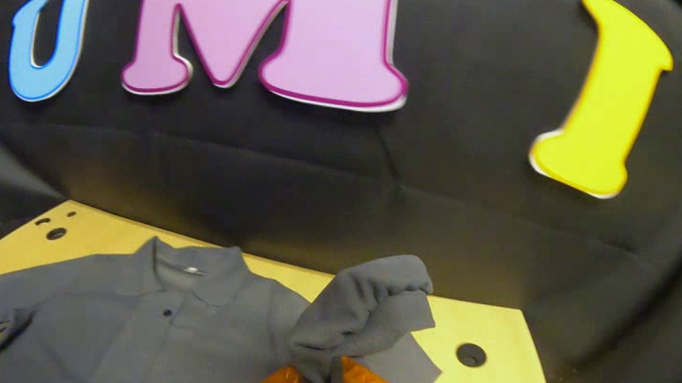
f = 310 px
Prompt: Which is closer to the camera if you compare pixel (230, 239) and pixel (183, 60)?
A. pixel (230, 239)
B. pixel (183, 60)
Response: B

Prompt: How much farther off is pixel (65, 259) than pixel (214, 89)?
A. 2.0 inches
B. 3.1 inches
Response: B

Prompt: If you measured from the camera, would pixel (283, 228) or pixel (291, 158) be closer?
A. pixel (283, 228)
B. pixel (291, 158)
Response: B

Prompt: In this photo, does pixel (552, 269) lie less than 6.4 inches from the point the shot was taken from?
A. Yes
B. No
Response: B

Prompt: Determine the distance from pixel (291, 158) to pixel (65, 259).
A. 165.5 inches
B. 40.2 inches
C. 19.8 inches
D. 81.6 inches
Response: C

Prompt: Could you tell me how far apart pixel (214, 89) and pixel (230, 239) really are?
A. 1.3 inches
B. 2.7 inches
C. 5.6 inches
D. 11.6 inches
Response: D

